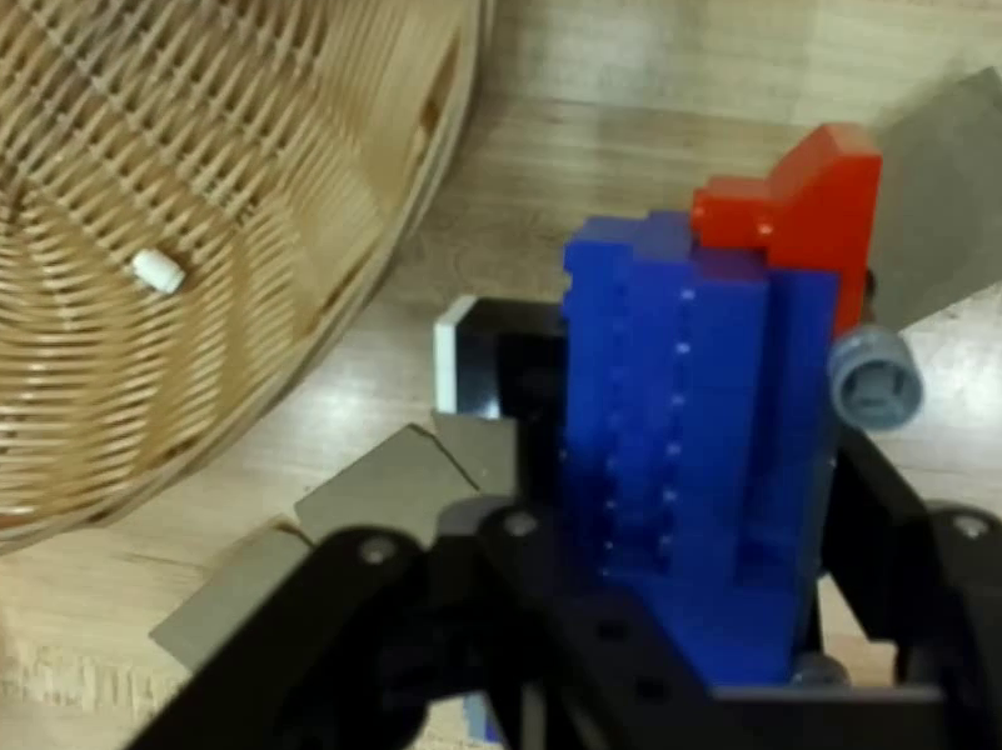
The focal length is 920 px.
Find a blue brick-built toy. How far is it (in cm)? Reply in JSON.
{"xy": [698, 428], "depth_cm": 12.9}
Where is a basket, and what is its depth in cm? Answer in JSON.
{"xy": [30, 105], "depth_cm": 21.6}
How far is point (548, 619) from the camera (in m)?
0.096
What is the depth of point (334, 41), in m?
0.205
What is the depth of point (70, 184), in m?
0.224
